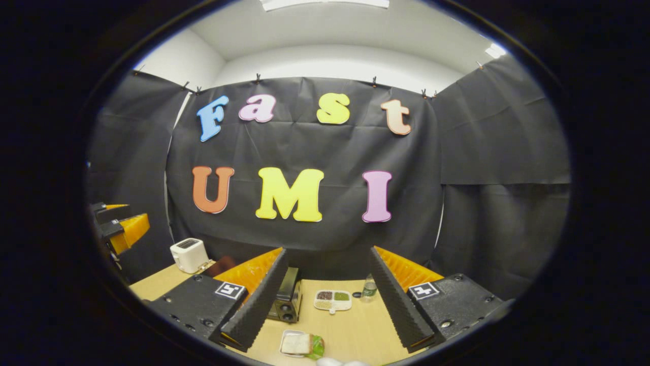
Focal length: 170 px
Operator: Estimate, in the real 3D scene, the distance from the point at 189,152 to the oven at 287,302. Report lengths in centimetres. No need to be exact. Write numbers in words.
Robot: Ninety-nine centimetres
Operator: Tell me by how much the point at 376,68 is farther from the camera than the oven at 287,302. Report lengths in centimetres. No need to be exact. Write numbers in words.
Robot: Fifty-six centimetres
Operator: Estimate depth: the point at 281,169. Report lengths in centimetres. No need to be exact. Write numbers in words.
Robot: Seventy-nine centimetres
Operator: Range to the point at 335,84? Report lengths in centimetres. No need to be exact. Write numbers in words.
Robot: Eighty-four centimetres
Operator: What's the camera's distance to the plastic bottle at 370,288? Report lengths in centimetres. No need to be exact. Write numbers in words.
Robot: Forty-nine centimetres
